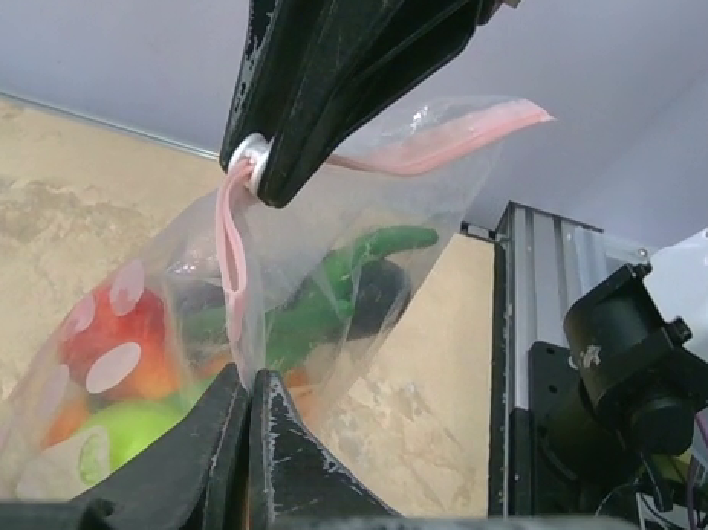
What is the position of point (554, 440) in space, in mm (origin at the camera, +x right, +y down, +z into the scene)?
(135, 120, 464)

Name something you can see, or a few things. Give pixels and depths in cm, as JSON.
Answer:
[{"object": "pink zip strip", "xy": [230, 248], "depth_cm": 16.7}]

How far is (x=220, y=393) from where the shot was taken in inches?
4.71

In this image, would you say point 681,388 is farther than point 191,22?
No

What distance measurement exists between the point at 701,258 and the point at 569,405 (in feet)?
0.44

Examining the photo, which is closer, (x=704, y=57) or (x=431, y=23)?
(x=431, y=23)

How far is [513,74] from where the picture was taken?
2.041 ft

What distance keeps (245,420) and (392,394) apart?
39.2cm

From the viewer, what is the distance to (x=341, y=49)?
0.522 feet

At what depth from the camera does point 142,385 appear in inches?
9.63

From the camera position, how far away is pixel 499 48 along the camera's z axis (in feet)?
2.00

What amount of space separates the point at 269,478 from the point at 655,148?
648mm

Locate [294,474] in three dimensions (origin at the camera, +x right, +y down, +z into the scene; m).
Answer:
(-0.008, 0.027, 0.085)

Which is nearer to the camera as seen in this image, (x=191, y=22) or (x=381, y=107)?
(x=381, y=107)

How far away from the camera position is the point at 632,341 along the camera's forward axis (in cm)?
38.8

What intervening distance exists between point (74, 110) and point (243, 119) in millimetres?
618

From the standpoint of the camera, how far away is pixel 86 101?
0.72 meters

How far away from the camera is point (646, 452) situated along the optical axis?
0.40 m
